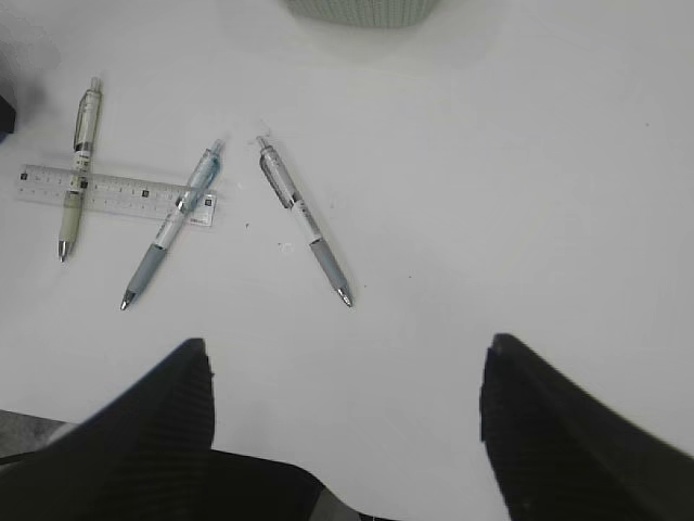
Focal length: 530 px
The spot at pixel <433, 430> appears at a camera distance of 15 inches.
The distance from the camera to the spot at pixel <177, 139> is 17 inches.
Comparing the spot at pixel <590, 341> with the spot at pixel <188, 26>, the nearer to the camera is the spot at pixel <590, 341>.
